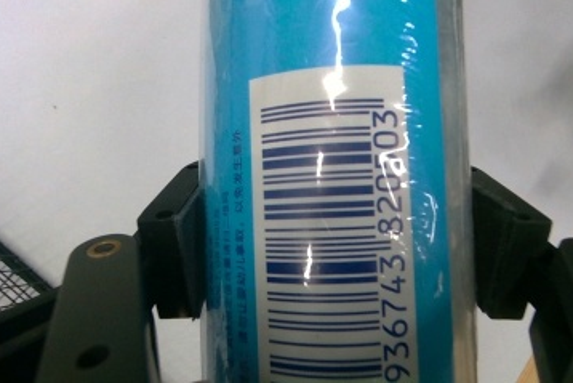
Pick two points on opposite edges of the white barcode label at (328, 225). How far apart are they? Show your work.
Actual span ≈ 3.0 cm
Edge pixels: (255, 228), (410, 222)
Apparent span = √((410 - 255)² + (228 - 222)²) = 155 px
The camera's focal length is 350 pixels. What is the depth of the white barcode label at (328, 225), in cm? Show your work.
Depth = focal length · actual span / apparent span = 350 · 3.0 / 155 = 6.8 cm
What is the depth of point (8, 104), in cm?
23.7
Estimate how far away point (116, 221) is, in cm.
23.1
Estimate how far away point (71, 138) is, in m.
0.237
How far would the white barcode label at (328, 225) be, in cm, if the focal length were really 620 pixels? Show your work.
Depth = focal length · actual span / apparent span = 620 · 3.0 / 155 = 12.0 cm
